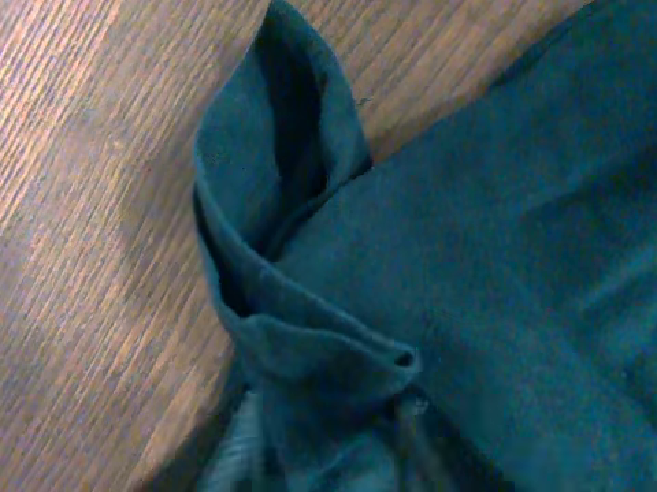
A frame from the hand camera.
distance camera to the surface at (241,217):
112 mm
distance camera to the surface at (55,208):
137 mm
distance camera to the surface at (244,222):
113 mm
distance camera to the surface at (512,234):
121 mm
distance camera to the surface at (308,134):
119 mm
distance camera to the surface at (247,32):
131 mm
